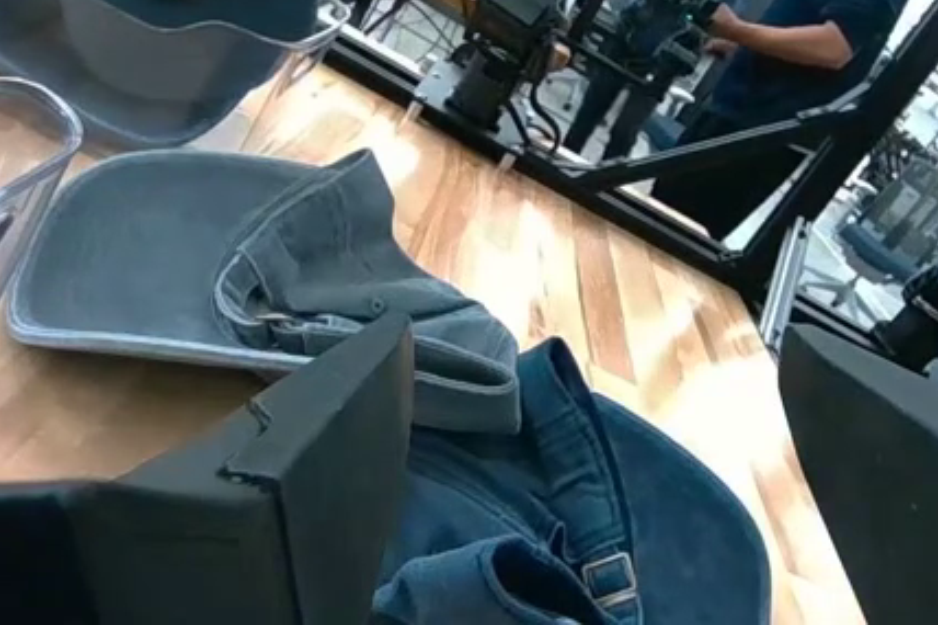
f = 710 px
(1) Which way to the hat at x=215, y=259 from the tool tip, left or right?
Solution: Left
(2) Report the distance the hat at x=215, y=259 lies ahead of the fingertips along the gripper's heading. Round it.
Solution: 22 centimeters
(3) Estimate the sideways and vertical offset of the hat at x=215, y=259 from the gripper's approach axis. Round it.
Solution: 17 centimeters left, then 7 centimeters down
